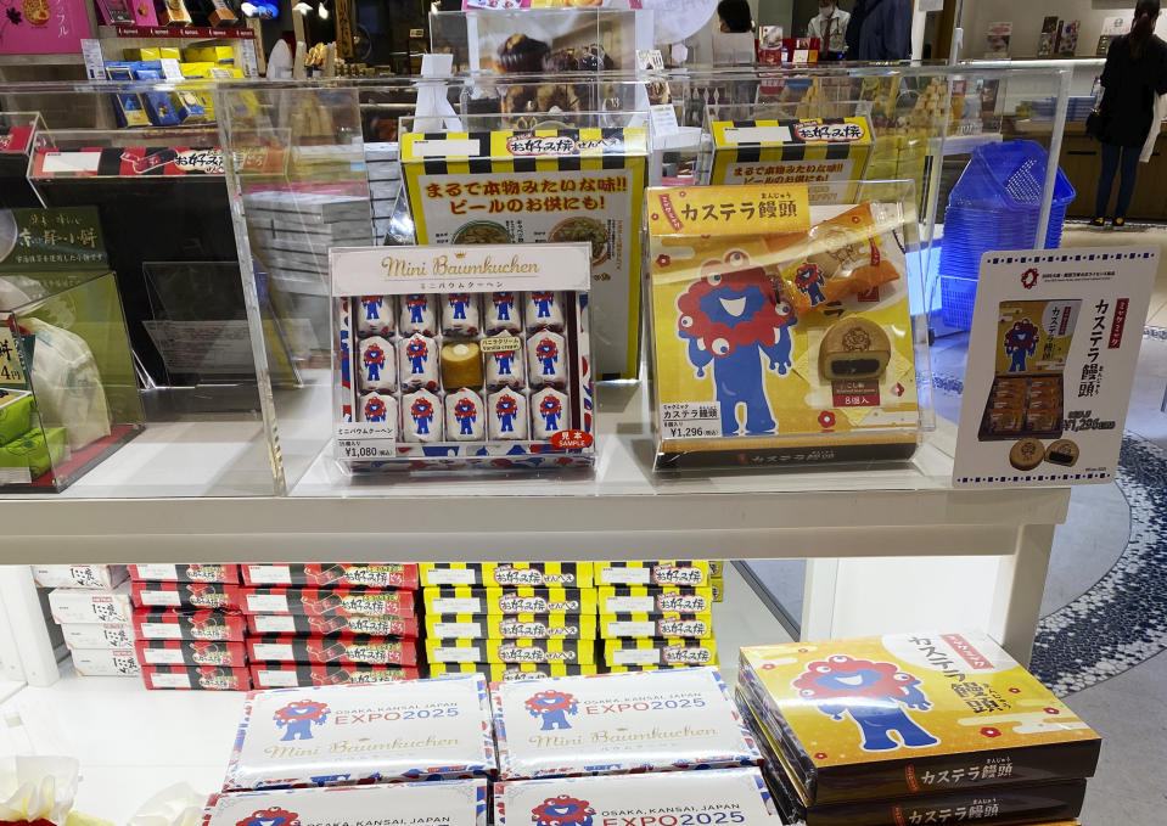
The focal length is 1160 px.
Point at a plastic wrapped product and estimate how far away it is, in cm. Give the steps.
Location: (364, 735)
Edges: (235, 745), (488, 723)
Size in the image = sqrt((488 - 235)**2 + (745 - 723)**2) = 254 px
Actual size ~ 26.2 cm
Distance = focal length * actual size / size in the image = 1160 * 26.2 / 254 = 119.7 cm
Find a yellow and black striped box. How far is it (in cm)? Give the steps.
Location: (544, 209)
Edges: (408, 131), (639, 270)
Size in the image = sqrt((639 - 408)**2 + (270 - 131)**2) = 270 px
Actual size ~ 26.0 cm
Distance = focal length * actual size / size in the image = 1160 * 26.0 / 270 = 111.7 cm
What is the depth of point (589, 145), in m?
1.11
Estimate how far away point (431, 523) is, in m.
1.04
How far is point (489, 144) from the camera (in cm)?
110.4
